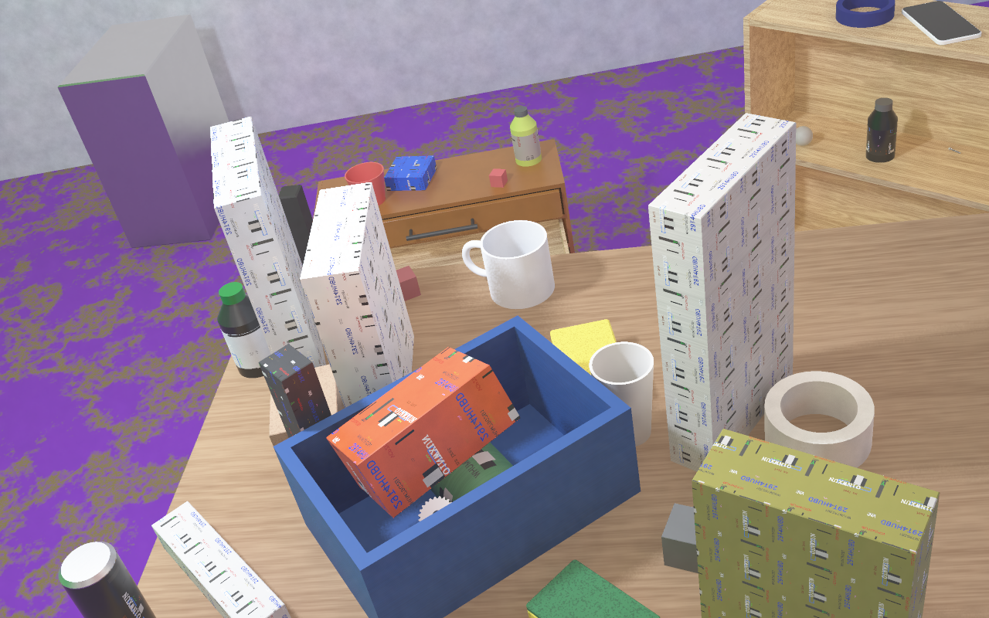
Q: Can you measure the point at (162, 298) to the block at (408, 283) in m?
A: 1.77 meters
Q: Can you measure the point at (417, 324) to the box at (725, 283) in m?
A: 0.52 meters
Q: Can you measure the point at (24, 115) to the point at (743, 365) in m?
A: 3.27 meters
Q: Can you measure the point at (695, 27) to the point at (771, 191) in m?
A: 2.76 meters
